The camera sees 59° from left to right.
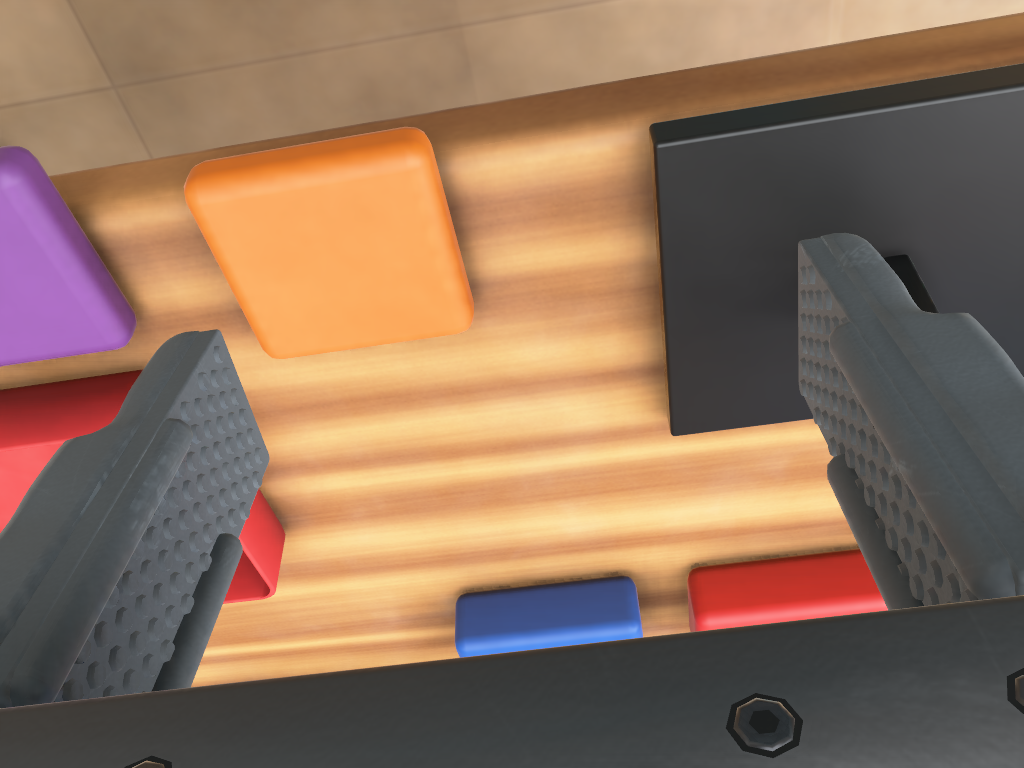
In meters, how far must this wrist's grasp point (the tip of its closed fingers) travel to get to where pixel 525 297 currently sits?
0.227

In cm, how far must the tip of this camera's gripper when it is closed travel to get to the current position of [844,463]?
5.6

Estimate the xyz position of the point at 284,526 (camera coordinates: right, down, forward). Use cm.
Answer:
(-12.5, 7.8, 49.3)

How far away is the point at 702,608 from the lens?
510 millimetres

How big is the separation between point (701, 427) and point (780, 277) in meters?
0.092

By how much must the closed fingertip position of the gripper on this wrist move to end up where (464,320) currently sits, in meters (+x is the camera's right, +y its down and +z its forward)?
(-0.019, -0.021, 0.206)

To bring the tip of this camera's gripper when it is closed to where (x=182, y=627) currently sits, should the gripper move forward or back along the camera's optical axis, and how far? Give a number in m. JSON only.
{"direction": "back", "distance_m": 0.030}

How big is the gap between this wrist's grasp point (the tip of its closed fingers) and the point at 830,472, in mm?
54

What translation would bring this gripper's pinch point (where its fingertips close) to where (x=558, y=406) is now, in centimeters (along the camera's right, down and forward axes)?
(2.2, 1.5, 27.5)

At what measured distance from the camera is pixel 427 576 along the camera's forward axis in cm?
53.4

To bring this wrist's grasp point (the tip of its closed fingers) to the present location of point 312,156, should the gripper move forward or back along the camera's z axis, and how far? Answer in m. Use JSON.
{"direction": "forward", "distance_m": 0.156}

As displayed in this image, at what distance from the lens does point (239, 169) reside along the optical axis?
1.024 feet

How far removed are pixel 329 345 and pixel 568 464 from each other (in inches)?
5.97

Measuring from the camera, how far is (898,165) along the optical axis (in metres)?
0.318

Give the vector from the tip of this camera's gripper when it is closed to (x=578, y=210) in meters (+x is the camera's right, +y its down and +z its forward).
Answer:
(0.025, -0.062, 0.193)

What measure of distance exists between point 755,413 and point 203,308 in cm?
24.8

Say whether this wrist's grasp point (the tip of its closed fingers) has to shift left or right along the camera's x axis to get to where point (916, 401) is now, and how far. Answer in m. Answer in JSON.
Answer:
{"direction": "right", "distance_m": 0.045}

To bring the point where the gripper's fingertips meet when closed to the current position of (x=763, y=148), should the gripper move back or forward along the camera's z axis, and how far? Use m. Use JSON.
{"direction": "forward", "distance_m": 0.158}

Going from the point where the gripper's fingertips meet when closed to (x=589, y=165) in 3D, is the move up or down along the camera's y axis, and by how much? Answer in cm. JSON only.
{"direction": "up", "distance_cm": 7.6}

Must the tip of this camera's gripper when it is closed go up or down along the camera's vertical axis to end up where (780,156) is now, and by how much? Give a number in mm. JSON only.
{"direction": "up", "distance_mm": 75}
